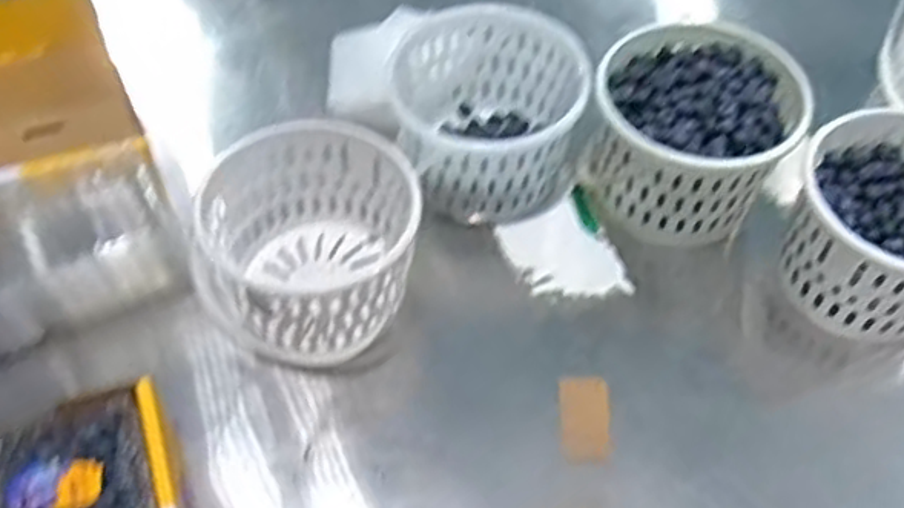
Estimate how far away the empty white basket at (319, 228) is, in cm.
73.2
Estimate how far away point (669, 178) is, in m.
0.734
